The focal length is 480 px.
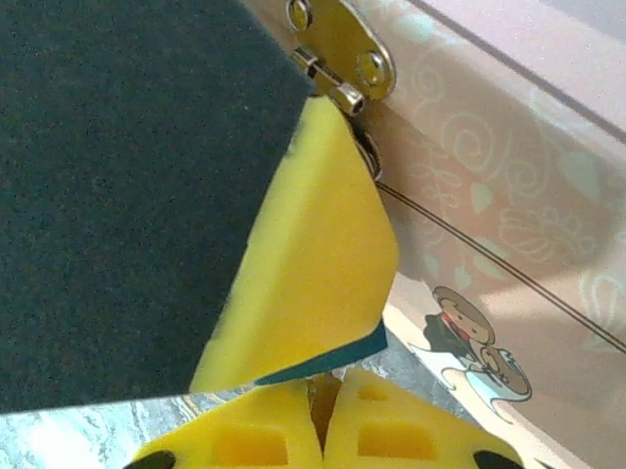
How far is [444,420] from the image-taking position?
72 millimetres

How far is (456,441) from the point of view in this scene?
0.217ft

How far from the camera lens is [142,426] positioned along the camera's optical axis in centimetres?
18.9

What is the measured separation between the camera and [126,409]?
7.55 inches

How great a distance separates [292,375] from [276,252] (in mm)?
26

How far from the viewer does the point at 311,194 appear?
0.195 feet

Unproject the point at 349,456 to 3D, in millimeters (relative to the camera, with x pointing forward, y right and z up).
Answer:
(64, 5, -29)

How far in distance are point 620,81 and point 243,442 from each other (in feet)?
0.228

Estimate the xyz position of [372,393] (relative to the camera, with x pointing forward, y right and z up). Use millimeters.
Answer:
(82, 10, -27)

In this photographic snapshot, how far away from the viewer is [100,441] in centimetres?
19.0

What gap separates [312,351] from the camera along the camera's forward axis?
7.0 cm

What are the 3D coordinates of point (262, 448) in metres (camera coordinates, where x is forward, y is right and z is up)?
(0.074, -0.008, -0.033)

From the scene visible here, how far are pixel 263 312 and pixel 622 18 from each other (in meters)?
0.055

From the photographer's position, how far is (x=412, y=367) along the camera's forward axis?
0.607 ft

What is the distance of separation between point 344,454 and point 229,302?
1.04 inches

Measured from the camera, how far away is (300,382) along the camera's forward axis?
0.283ft
